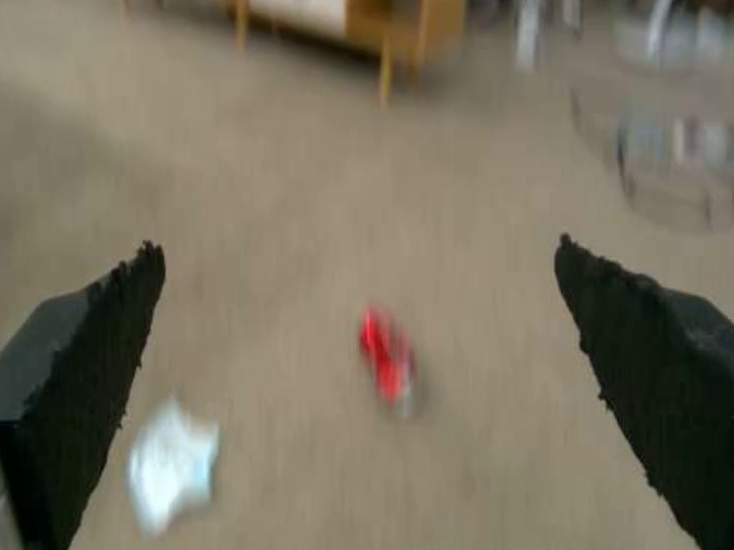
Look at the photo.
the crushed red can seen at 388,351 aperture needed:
6 centimeters
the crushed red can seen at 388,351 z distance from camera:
71 centimeters
